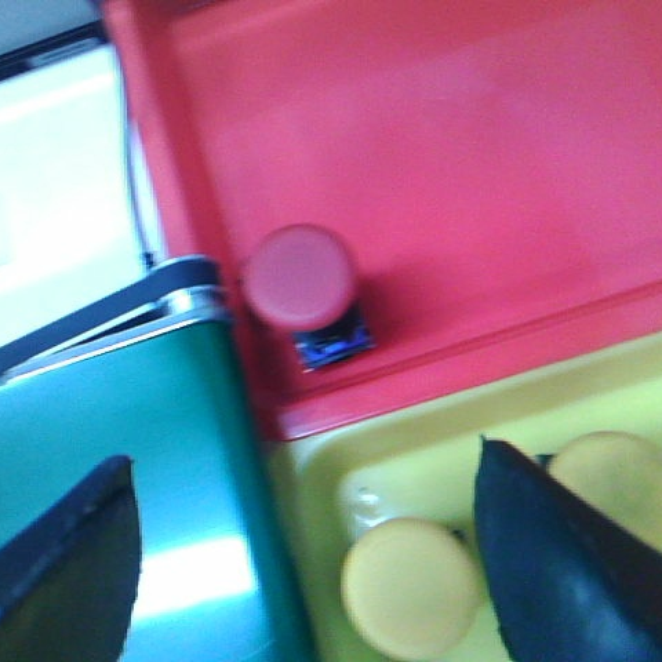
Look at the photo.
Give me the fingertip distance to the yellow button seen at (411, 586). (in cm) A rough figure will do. about 9cm
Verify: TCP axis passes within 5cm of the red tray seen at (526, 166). no
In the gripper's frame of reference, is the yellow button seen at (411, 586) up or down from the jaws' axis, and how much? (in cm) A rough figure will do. down by 7cm
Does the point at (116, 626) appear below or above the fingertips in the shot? below
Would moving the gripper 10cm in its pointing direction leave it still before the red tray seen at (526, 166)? yes
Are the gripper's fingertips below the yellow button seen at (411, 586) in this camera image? no
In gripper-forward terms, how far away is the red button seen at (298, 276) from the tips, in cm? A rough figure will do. about 12cm
